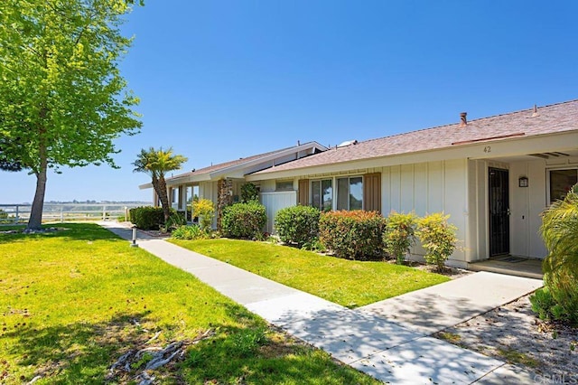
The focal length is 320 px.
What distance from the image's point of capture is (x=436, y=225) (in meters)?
7.81

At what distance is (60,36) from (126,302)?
296 inches

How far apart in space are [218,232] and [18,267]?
25.2 feet

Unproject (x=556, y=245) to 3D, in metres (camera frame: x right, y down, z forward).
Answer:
(3.60, 0.71, 4.24)

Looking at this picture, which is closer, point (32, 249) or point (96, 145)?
point (32, 249)

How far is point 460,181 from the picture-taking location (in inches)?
324

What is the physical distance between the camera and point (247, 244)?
37.9 feet

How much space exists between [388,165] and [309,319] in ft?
20.0

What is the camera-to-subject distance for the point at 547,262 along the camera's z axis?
4.37 meters

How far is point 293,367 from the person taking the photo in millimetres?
3201

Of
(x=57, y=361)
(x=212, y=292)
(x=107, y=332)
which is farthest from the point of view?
(x=212, y=292)

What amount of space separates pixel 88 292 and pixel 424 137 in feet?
34.3

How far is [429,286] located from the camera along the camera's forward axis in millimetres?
6453

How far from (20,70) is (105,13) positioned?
417 inches

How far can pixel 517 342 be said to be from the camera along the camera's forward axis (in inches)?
150

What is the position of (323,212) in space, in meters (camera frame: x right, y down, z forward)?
(1.23, 0.72, 11.14)

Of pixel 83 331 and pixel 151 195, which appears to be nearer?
pixel 83 331

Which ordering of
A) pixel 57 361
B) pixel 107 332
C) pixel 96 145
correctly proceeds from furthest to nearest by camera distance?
pixel 96 145 → pixel 107 332 → pixel 57 361

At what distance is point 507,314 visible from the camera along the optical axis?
4.79m

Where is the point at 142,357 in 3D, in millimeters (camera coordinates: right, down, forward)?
(-1620, 1820, 3482)

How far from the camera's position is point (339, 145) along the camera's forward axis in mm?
16484

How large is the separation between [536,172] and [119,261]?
11694 mm

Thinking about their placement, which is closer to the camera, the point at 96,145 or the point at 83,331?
the point at 83,331
